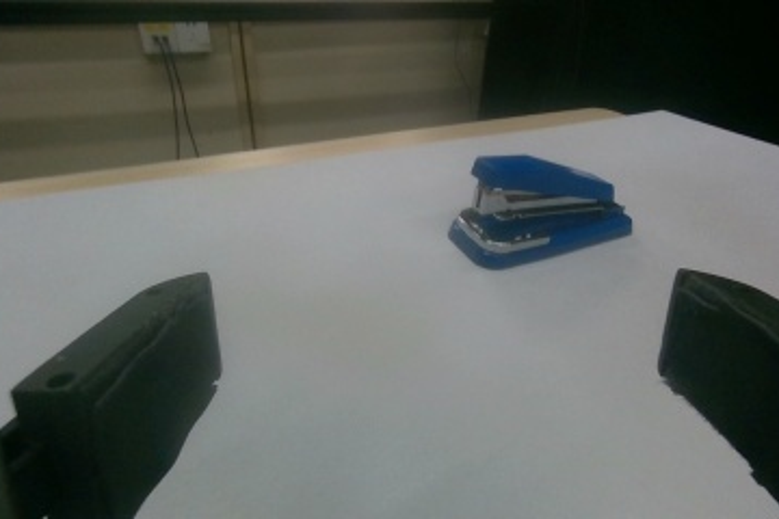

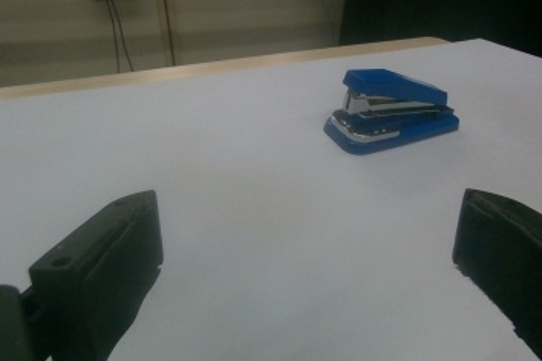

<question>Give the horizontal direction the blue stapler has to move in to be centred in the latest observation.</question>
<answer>Left</answer>
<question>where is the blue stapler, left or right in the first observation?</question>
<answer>Right</answer>
